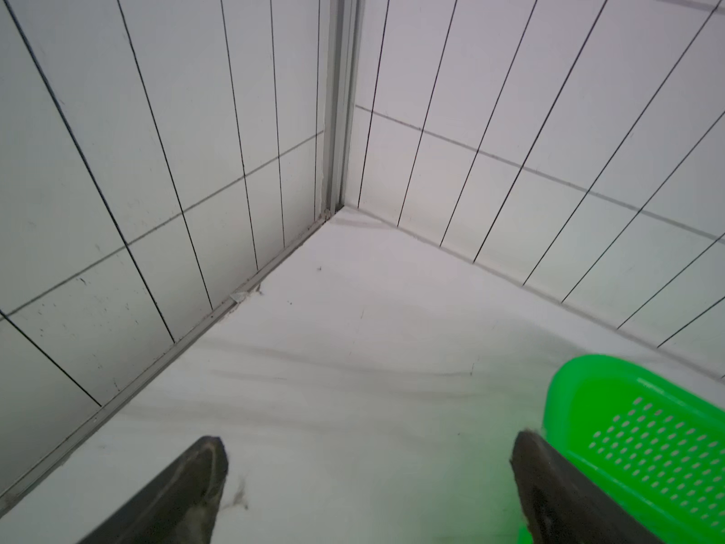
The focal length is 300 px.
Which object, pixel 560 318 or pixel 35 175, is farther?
pixel 560 318

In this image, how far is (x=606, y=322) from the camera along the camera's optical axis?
1.345 feet

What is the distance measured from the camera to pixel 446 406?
287 mm

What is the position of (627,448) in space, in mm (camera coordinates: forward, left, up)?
(256, -214, -134)

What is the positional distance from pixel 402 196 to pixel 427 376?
25.1 centimetres

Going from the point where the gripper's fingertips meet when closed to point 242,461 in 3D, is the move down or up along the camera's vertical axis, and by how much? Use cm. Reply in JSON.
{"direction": "down", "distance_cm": 8.6}

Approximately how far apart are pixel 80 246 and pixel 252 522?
0.231 meters

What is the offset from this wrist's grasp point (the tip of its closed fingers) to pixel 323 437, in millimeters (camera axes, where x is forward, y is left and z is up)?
(156, 29, -78)

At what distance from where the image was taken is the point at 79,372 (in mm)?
260

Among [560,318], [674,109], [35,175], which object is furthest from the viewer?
[560,318]

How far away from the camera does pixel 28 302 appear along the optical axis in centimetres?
20.8

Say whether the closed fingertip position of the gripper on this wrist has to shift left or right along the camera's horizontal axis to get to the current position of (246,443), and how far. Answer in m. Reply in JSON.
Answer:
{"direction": "left", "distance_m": 0.088}

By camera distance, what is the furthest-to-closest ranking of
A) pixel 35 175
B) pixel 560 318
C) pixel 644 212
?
pixel 560 318
pixel 644 212
pixel 35 175

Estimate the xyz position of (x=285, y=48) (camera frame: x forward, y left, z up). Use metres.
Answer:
(0.326, 0.085, 0.228)

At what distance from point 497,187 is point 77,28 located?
1.326ft

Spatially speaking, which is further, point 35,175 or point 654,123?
point 654,123

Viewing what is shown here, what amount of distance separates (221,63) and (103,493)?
34.1cm

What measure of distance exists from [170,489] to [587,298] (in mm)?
472

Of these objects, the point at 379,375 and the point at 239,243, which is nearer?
the point at 379,375

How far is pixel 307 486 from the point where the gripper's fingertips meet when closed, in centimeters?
16.9

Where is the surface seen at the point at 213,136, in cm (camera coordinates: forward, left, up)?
(30.6, 15.4, 13.1)

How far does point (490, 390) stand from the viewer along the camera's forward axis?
30.6cm

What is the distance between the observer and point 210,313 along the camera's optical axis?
355 mm

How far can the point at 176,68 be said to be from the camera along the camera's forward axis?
24.9 centimetres

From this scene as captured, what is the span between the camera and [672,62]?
0.871ft

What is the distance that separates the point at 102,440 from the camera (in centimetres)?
21.7

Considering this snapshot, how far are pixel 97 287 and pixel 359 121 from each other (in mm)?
352
